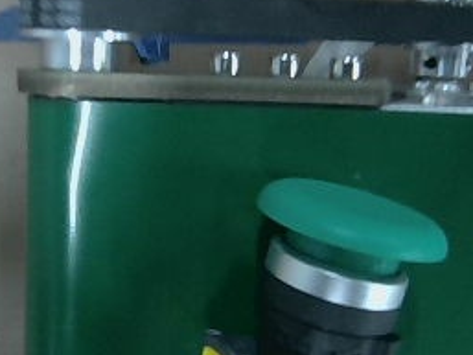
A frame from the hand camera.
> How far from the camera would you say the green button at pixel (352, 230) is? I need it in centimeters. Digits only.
18.0
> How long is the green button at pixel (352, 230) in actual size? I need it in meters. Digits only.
0.044
